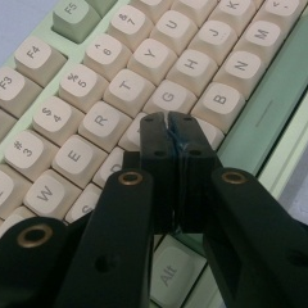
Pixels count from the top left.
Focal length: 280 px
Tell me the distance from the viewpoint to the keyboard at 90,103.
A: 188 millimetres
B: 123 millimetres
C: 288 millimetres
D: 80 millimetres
B: 123 millimetres
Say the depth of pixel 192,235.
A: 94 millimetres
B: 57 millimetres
A: 94 millimetres
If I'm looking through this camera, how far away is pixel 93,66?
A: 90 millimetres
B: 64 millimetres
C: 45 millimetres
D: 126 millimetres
D: 126 millimetres
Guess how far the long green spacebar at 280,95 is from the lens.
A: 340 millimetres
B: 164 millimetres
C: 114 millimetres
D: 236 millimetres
C: 114 millimetres
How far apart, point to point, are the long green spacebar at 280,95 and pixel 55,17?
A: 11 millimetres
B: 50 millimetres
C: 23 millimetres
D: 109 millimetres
D: 109 millimetres
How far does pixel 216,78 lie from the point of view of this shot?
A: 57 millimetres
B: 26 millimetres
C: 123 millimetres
C: 123 millimetres
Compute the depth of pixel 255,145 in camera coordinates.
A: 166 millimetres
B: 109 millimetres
B: 109 millimetres
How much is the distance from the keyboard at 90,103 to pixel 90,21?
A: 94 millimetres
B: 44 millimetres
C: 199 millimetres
B: 44 millimetres
